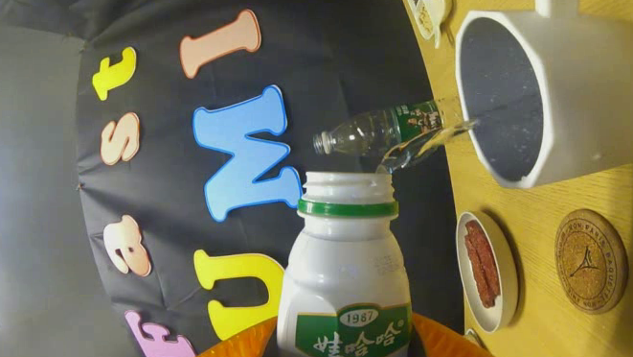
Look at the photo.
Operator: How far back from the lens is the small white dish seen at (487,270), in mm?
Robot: It's 320 millimetres away.
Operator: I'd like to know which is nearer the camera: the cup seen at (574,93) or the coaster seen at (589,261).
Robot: The cup is the nearer one.
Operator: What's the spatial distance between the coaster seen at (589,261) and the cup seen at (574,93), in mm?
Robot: It's about 162 millimetres.
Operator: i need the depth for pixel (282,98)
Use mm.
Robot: Its depth is about 804 millimetres.
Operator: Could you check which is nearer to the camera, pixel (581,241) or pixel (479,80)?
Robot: Pixel (479,80) is nearer.
